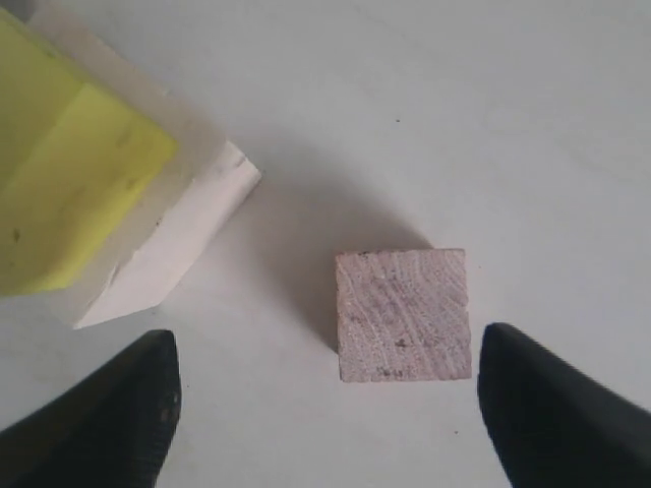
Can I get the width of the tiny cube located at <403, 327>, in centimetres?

4.8 cm

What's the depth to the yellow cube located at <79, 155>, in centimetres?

12.0 cm

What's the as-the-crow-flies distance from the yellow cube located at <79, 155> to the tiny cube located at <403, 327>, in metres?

0.124 m

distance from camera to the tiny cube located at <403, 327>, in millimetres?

188 mm

